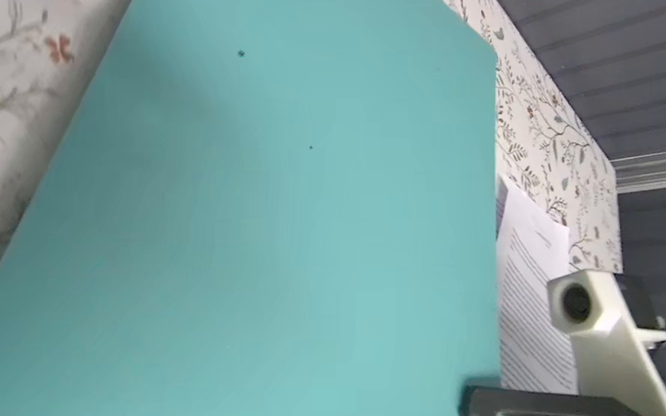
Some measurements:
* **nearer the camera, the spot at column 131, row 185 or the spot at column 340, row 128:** The spot at column 131, row 185
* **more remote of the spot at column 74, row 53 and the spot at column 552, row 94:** The spot at column 552, row 94
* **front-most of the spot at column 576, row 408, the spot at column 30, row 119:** The spot at column 30, row 119
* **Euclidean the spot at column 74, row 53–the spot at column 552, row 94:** 0.61 m
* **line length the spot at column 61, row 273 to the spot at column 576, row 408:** 0.24 m
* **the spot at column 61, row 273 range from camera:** 0.16 m
